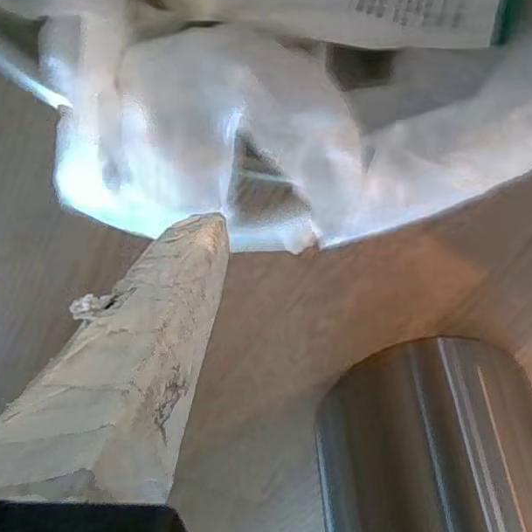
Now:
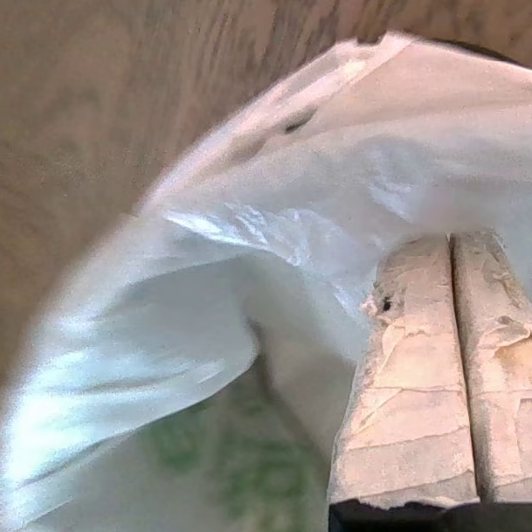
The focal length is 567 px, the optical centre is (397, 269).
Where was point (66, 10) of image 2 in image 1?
out of view
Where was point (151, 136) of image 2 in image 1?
out of view
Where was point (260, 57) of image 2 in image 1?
out of view
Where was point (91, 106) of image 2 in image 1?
out of view
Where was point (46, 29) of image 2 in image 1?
out of view
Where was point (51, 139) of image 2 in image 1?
out of view
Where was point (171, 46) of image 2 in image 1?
out of view
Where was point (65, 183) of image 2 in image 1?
out of view
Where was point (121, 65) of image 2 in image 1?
out of view
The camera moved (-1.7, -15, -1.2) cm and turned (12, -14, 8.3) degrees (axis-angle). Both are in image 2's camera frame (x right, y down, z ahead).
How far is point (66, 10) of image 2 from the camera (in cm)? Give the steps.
Same point in image 1: out of view, so can't triangulate
Depth ≈ 37.0 cm
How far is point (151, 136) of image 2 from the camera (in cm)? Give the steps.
Same point in image 1: out of view, so can't triangulate
Depth ≈ 39.8 cm
